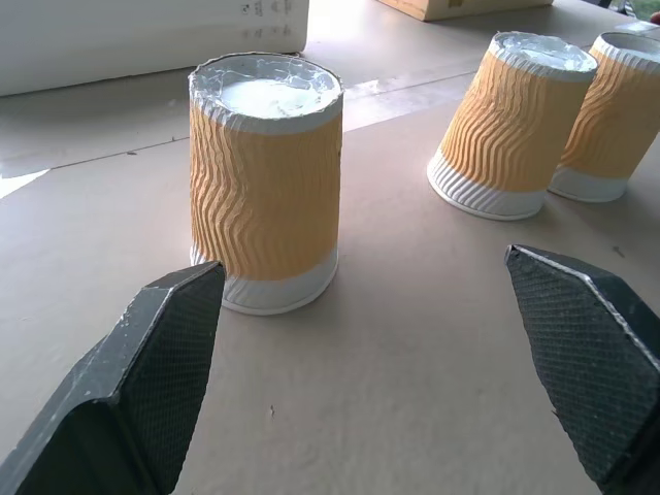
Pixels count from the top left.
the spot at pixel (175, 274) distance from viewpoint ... 0.085 m.
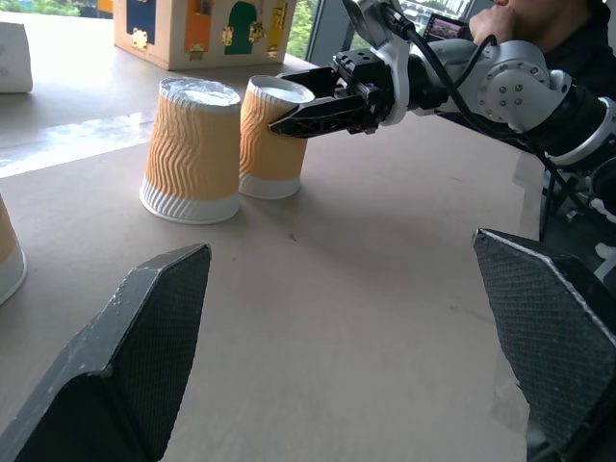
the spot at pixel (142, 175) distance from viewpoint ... 0.303 m.
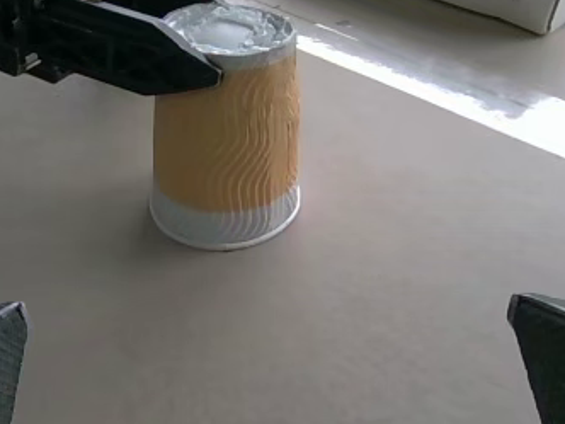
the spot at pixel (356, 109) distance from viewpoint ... 0.400 m.
